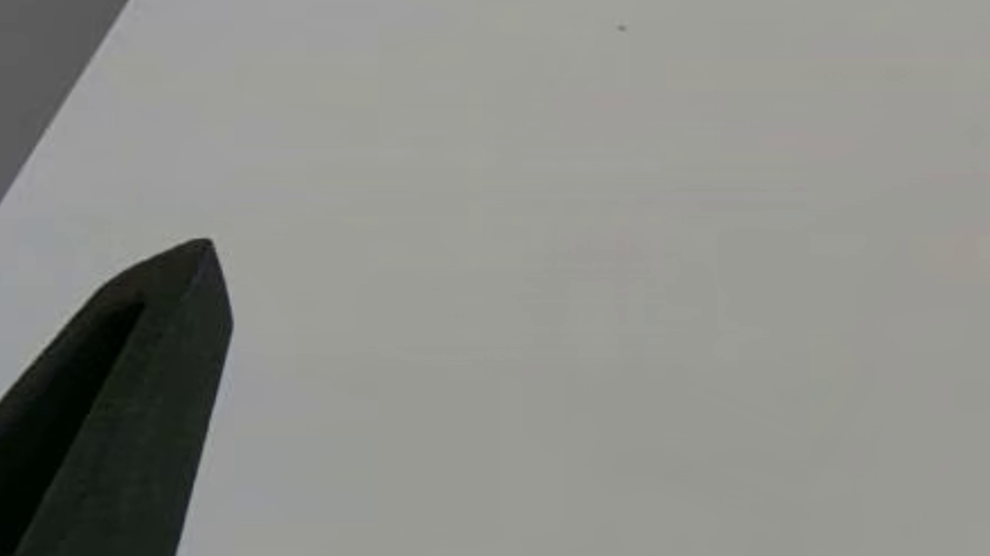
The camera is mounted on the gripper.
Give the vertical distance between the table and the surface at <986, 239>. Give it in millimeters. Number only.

0

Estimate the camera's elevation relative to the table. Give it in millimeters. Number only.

281

